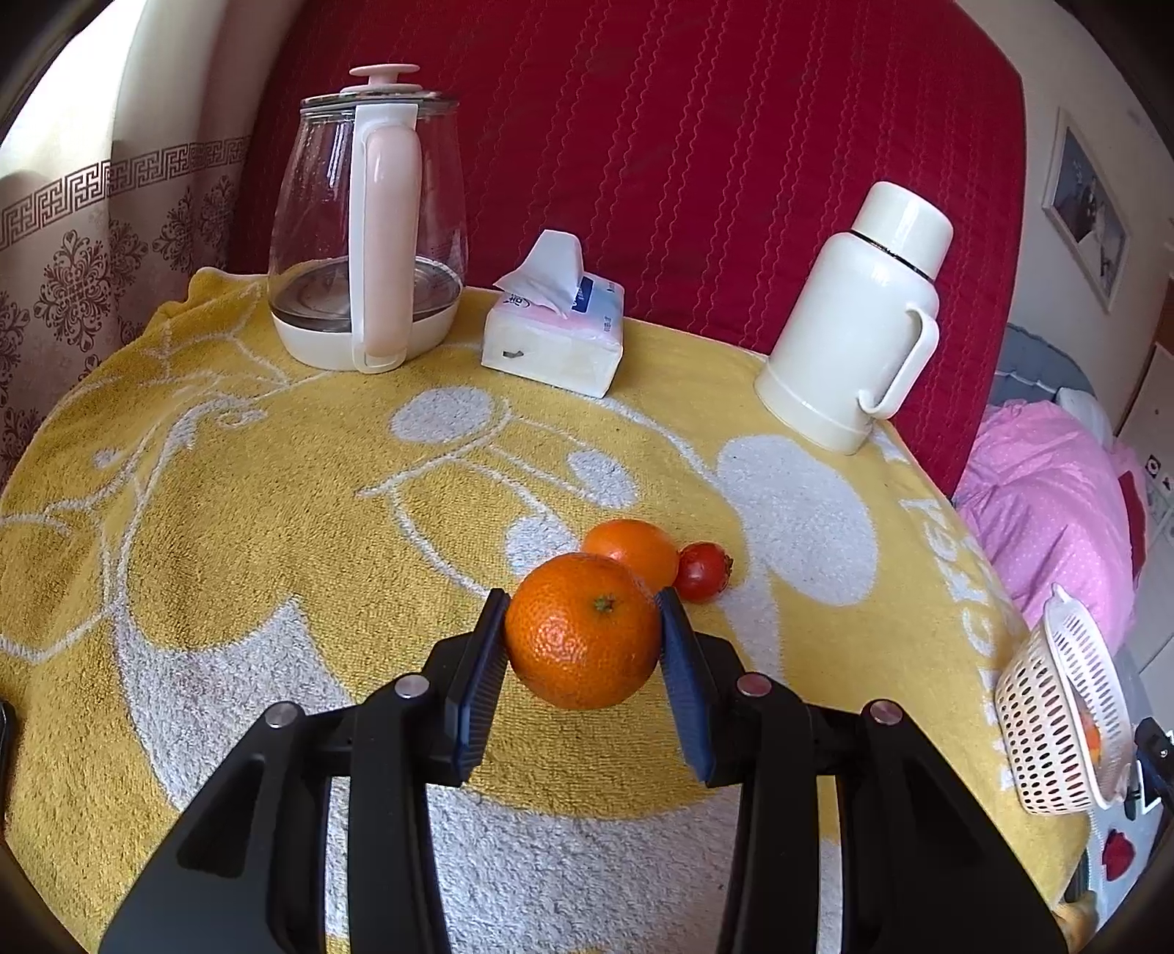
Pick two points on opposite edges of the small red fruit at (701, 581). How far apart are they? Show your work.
Actual span ≈ 2.8 cm
Opposite edges: (698, 603), (708, 542)
Span in the image = √((708 - 698)² + (603 - 542)²) = 62 px
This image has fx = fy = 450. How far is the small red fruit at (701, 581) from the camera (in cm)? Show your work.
Distance from the camera = focal length × actual span / span in the image = 450 × 2.8 / 62 = 20.3 cm
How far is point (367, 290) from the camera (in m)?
0.19
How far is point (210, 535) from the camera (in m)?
0.15
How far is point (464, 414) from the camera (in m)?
0.26
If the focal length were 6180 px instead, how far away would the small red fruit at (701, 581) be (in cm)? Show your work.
Distance from the camera = focal length × actual span / span in the image = 6180 × 2.8 / 62 = 279.1 cm
